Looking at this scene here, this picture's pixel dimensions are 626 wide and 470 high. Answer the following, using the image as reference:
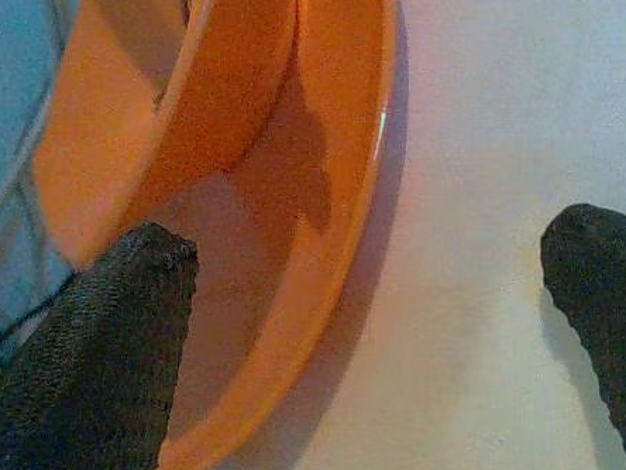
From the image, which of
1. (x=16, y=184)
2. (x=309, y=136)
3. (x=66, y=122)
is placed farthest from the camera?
(x=16, y=184)

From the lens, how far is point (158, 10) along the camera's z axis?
0.24 m

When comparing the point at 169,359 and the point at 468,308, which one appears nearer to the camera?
the point at 169,359

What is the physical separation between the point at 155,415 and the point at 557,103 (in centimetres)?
9.2

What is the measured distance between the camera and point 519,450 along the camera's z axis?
0.344 ft

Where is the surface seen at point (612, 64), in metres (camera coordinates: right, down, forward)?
(0.056, -0.032, 0.102)

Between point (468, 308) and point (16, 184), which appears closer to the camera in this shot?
point (468, 308)

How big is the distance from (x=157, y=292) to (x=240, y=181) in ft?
0.40

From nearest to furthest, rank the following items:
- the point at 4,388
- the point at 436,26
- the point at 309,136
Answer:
the point at 4,388
the point at 436,26
the point at 309,136

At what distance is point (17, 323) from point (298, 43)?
346mm

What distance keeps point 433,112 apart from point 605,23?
0.04 meters

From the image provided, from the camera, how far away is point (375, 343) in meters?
0.14

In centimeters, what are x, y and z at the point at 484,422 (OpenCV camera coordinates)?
(3.4, 3.7, 11.2)

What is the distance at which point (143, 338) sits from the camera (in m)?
0.08

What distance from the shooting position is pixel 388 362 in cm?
13.7

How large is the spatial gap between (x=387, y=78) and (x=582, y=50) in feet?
0.14

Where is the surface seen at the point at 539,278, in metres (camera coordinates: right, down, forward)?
(0.043, 0.008, 0.107)

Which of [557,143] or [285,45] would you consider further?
[285,45]

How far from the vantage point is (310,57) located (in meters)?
0.18

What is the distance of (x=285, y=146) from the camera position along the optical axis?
0.19 m

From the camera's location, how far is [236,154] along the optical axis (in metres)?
0.20

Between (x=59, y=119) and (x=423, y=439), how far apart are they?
8.43 inches

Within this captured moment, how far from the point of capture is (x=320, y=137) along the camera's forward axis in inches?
6.71
